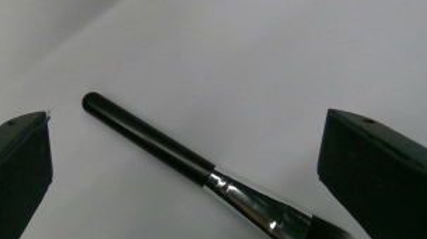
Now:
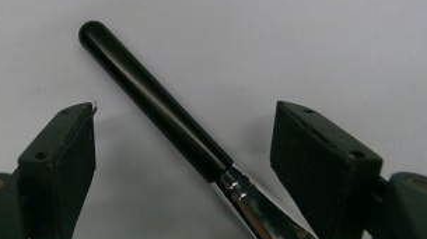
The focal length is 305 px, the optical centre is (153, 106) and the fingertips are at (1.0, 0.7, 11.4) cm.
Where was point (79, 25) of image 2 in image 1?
[81, 97]
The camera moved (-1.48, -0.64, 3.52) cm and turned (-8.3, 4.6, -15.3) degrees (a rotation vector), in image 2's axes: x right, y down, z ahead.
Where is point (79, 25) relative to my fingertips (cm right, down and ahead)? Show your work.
Match in image 1: (81, 97)
Lens distortion: small, but the point shifts too little to triangulate reliably
Depth by eye: about 12.2 cm
Right of the camera = (x - centre x) * depth / focal length = (79 - 153) * 12.2 / 305 = -3.0 cm
Down from the camera = (y - centre y) * depth / focal length = (25 - 106) * 12.2 / 305 = -3.2 cm
From the fingertips = (right, down, depth) - fingertips = (-3.0, -3.2, 12.2) - (1.0, 0.7, 11.4) = (-4.0, -3.9, 0.8) cm
Between the fingers? no
